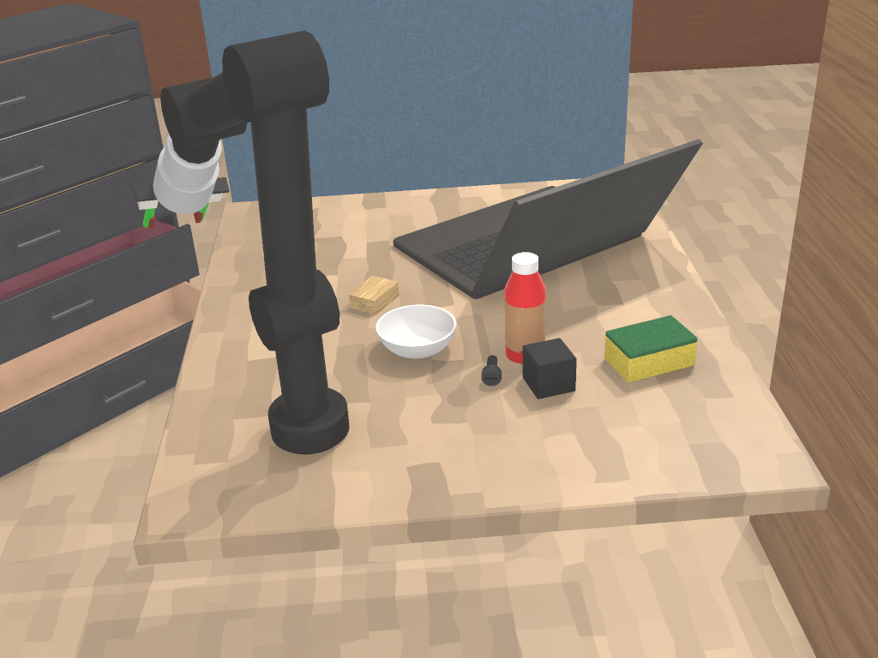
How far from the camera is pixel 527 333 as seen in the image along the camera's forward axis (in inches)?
45.73

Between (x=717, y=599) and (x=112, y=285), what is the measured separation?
5.244 ft

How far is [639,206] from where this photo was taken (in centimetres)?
136.0

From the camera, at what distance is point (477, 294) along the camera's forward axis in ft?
4.285

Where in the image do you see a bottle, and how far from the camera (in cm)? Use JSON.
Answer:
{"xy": [524, 306], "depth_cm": 114.3}

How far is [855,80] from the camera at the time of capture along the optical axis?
1.464 m

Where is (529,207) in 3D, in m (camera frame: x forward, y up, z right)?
(1.180, 0.141, 0.105)

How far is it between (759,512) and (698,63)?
395.4 centimetres

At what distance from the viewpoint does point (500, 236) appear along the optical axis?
47.78 inches

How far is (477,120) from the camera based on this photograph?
1.718 meters

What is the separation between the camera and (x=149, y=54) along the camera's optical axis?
4484 mm

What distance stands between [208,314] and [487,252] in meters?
0.386

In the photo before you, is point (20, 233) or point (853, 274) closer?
point (853, 274)

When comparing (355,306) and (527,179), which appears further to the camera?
(527,179)

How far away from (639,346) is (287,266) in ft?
1.370

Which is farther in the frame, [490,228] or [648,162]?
[490,228]

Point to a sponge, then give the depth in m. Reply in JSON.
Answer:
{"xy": [650, 348], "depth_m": 1.129}

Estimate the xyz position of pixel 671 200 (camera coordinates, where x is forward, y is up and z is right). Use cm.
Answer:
(341.4, 43.5, 78.5)

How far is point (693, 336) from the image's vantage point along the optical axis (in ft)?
3.763
